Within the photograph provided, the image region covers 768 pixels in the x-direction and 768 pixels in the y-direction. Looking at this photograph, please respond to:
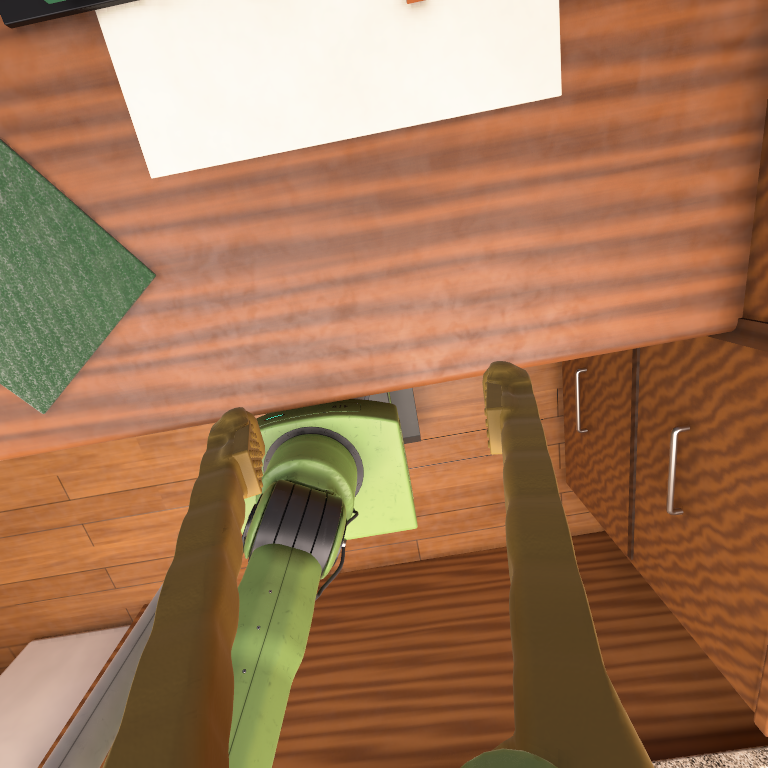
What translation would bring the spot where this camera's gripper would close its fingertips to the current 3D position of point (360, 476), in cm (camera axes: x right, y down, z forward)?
(-4.3, 17.9, 63.7)

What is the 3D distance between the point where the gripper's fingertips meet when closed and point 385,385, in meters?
0.607

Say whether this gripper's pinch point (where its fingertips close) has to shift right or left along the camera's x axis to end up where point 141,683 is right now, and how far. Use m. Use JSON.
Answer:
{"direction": "left", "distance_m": 0.033}

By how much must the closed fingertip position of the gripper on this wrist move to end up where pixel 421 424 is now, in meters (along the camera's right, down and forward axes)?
(0.166, 0.162, 1.514)

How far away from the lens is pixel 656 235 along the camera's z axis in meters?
0.700

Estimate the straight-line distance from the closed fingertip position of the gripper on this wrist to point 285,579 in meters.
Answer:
0.444

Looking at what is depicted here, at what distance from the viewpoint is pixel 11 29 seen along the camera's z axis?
587mm

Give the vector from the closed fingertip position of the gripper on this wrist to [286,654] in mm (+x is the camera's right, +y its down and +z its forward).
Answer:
(-110, 308, 292)

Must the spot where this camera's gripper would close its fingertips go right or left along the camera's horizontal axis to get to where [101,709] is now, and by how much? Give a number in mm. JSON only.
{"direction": "left", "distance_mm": 318}

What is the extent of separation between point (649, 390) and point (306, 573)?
101.2 cm

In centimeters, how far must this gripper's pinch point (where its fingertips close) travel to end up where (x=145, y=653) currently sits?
11.7

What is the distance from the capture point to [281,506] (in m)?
0.585

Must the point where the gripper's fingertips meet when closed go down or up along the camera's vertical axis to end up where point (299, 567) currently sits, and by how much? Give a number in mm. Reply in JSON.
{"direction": "down", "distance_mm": 240}

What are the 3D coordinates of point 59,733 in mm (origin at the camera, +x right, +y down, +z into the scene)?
(-1274, 1372, 1545)

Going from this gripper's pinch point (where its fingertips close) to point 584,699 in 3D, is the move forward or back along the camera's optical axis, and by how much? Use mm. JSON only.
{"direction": "back", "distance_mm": 123}

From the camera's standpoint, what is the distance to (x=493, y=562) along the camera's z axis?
182.4cm

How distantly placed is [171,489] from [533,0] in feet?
6.449

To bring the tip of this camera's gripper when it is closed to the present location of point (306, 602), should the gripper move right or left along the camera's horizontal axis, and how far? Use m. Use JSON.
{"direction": "left", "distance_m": 0.097}

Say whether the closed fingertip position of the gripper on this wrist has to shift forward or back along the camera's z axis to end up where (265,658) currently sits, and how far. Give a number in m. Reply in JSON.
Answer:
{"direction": "forward", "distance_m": 0.277}

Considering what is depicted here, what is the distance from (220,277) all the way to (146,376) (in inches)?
9.85
